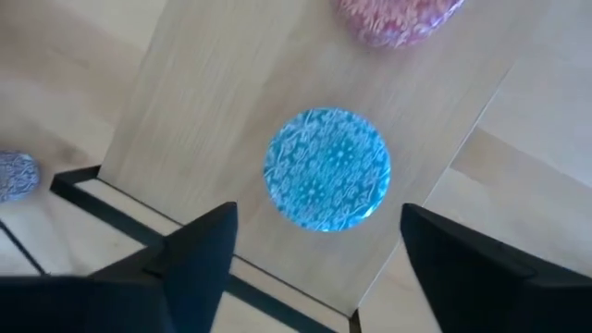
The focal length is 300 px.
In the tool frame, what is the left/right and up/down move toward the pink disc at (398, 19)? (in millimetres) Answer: right by 34 mm and up by 69 mm
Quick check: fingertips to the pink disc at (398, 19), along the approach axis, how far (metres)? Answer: 0.047 m
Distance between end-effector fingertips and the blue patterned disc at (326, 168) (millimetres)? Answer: 39 mm
